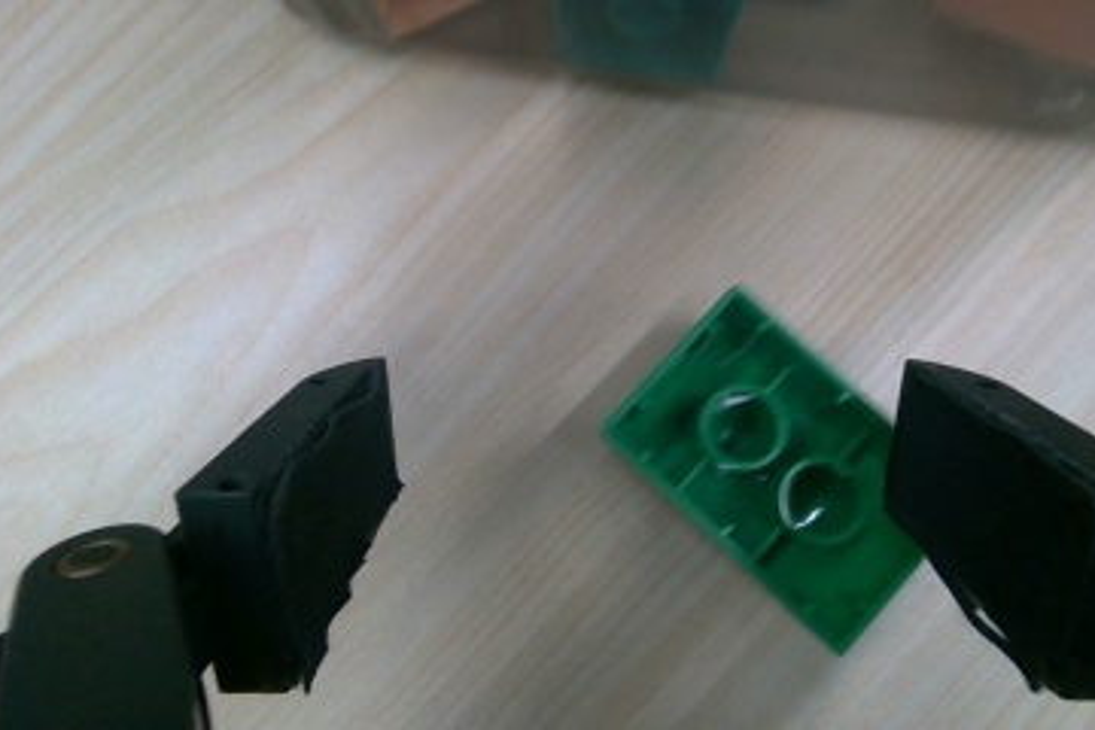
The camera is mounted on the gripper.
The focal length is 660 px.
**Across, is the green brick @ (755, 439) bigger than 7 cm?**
No

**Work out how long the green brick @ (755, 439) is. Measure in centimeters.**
Approximately 4.9 cm

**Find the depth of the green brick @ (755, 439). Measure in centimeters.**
Approximately 10.5 cm

